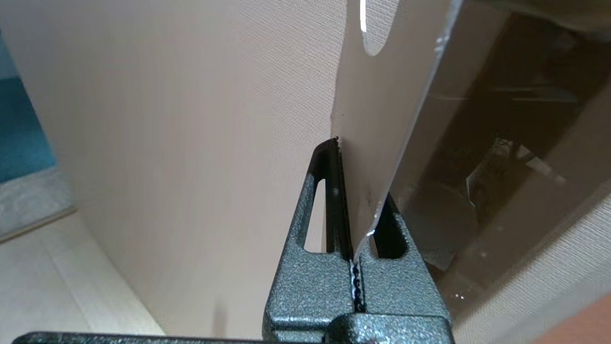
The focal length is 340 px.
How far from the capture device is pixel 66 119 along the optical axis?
0.623m

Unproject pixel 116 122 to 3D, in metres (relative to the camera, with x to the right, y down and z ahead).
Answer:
(-0.240, -0.063, 0.429)

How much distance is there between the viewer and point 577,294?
0.146m

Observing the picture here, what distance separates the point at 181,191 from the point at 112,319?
0.759 m

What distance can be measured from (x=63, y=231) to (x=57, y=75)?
0.736 m

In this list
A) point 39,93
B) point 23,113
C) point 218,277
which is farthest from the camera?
point 23,113

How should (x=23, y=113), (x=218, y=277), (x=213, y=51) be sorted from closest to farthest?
(x=213, y=51) → (x=218, y=277) → (x=23, y=113)

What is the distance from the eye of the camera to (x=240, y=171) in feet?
0.877

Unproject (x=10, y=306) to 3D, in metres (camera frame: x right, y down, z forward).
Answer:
(-0.776, 0.354, 0.893)

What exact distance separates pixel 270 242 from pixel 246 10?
0.176 meters

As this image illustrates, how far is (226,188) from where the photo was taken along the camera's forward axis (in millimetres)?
296

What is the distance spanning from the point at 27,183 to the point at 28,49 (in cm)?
77.2

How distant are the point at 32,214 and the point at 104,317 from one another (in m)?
0.447

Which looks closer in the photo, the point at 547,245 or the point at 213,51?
the point at 547,245

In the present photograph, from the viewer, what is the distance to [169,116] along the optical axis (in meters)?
0.316

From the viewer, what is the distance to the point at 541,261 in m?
0.144

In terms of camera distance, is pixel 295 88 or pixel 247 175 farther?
pixel 247 175

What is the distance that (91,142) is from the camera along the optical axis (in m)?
0.560

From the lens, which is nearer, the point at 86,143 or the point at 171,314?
the point at 86,143

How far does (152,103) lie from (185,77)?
8.5 cm

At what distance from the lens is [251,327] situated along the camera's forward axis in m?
0.407

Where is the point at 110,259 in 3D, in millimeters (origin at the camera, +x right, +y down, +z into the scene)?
(-579, 257, 1003)

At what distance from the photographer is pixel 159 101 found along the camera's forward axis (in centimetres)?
31.6
